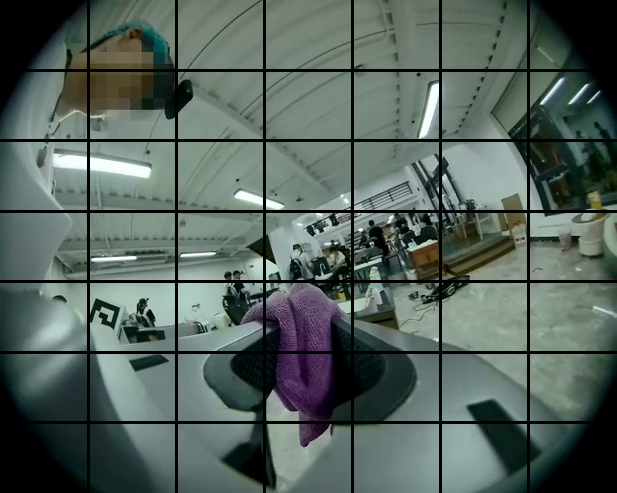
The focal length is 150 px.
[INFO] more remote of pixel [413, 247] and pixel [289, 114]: Pixel [413, 247]
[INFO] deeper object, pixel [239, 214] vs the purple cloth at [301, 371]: Pixel [239, 214]
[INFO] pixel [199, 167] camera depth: 1.6 metres
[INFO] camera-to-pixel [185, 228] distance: 2.9 metres
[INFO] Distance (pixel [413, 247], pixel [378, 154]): 2.1 metres
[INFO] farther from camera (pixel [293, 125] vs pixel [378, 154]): Pixel [378, 154]
